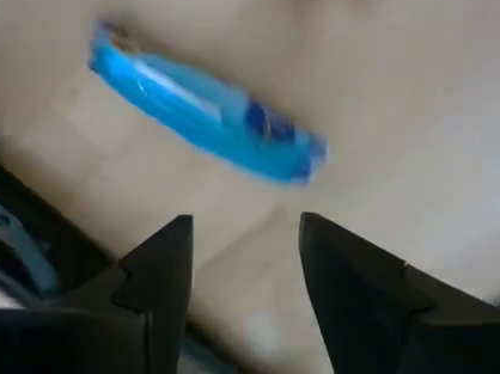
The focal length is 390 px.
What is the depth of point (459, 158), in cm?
21.1
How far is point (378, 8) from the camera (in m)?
0.18
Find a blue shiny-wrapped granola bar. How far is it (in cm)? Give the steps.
Location: (207, 105)
Endpoints: (186, 140), (217, 79)
Apparent size = sqrt((217 - 186)**2 + (140 - 79)**2) = 68 px
Actual size ~ 3.6 cm
Depth = focal length * actual size / apparent size = 390 * 3.6 / 68 = 20.6 cm
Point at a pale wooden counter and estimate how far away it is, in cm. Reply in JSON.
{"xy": [434, 86], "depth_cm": 19.7}
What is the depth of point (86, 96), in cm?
22.3
